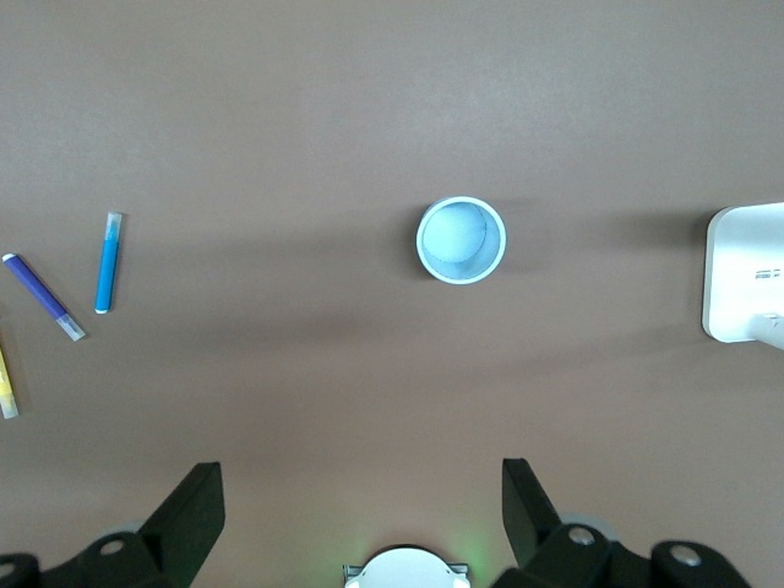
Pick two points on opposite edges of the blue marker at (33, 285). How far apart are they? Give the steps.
Actual size ≈ 13.1 cm
Edges: (7, 255), (80, 337)
Size in pixels = sqrt((80 - 7)^2 + (337 - 255)^2) = 110 px
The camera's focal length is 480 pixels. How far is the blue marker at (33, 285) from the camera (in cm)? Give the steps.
Distance from the camera = focal length * actual size / size in pixels = 480 * 13.1 / 110 = 57.2 cm
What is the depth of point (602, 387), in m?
0.63
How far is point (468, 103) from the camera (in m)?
0.54
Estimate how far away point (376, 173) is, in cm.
56.0
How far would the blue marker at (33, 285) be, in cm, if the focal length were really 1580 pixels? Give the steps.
Distance from the camera = focal length * actual size / size in pixels = 1580 * 13.1 / 110 = 188.2 cm
